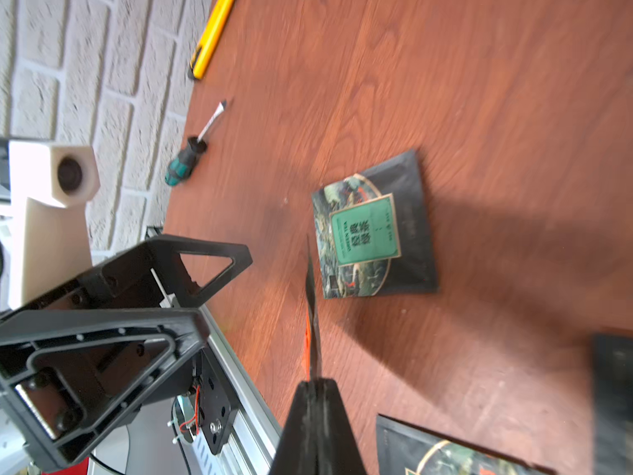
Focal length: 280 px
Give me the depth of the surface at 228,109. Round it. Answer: The surface at 228,109 sits about 37 centimeters away.
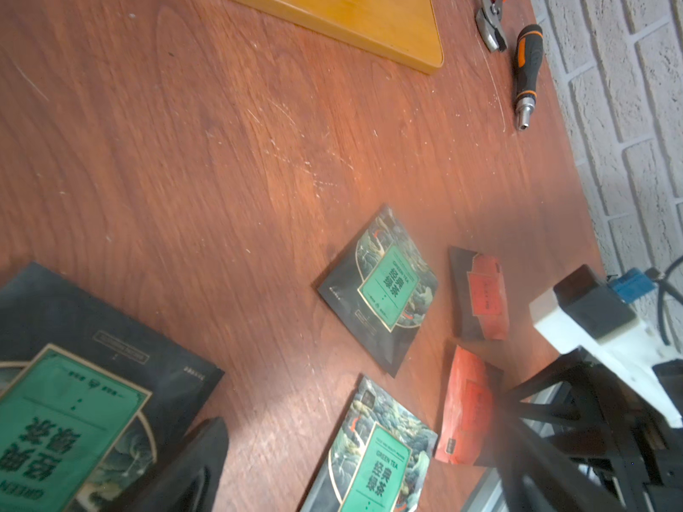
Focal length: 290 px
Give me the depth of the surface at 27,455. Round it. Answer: The surface at 27,455 sits about 10 centimeters away.
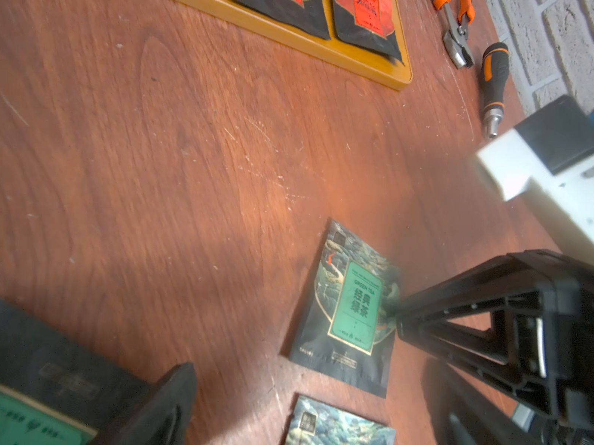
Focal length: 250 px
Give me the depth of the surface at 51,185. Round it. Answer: The surface at 51,185 sits about 11 centimeters away.
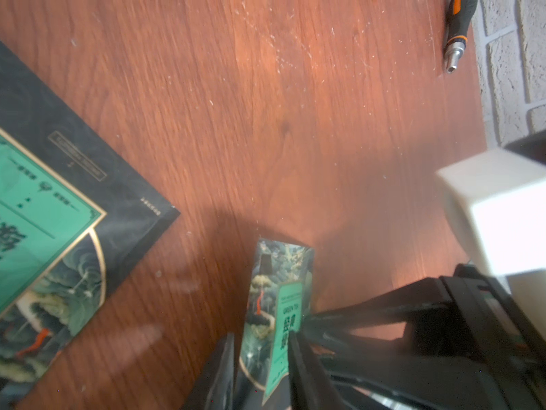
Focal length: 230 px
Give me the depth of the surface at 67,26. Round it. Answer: The surface at 67,26 sits about 9 centimeters away.
